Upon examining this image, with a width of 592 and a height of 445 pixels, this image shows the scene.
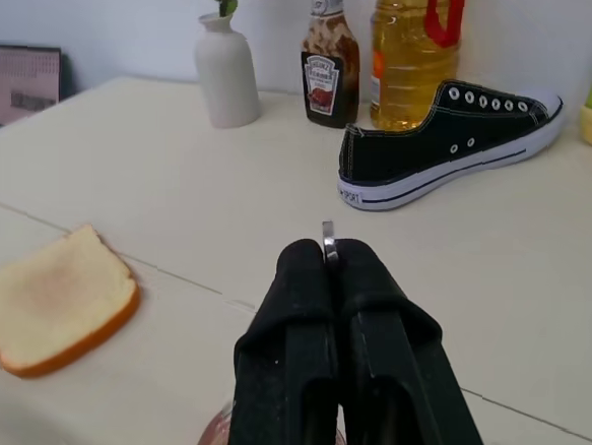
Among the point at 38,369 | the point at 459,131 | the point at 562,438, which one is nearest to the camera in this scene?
the point at 562,438

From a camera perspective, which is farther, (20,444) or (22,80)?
(22,80)

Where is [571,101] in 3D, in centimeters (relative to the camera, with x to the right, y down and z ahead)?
(32.2, -14.2, 47.4)

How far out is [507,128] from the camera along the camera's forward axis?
400 millimetres

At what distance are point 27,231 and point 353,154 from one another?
0.331 m

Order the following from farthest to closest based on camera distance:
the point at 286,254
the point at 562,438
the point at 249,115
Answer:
the point at 249,115 → the point at 562,438 → the point at 286,254

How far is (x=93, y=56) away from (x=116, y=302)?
730 millimetres

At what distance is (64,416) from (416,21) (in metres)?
0.461

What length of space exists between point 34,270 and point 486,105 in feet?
1.437

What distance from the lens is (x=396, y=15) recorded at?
42.4 cm

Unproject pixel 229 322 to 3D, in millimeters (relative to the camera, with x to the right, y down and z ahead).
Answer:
(-47, 72, 286)

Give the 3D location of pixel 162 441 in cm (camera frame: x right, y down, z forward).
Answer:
(-7.5, 12.3, 22.3)

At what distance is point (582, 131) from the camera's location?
43.8 cm

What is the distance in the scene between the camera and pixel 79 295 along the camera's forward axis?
301mm

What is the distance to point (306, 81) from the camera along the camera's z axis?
51.5cm

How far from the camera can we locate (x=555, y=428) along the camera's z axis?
216mm

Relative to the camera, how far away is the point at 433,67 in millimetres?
438

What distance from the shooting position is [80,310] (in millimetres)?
289

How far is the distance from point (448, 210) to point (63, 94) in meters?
0.886

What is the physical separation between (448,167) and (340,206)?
111 mm

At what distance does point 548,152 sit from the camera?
0.432 meters

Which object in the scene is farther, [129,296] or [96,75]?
[96,75]

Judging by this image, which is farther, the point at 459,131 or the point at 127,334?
the point at 459,131
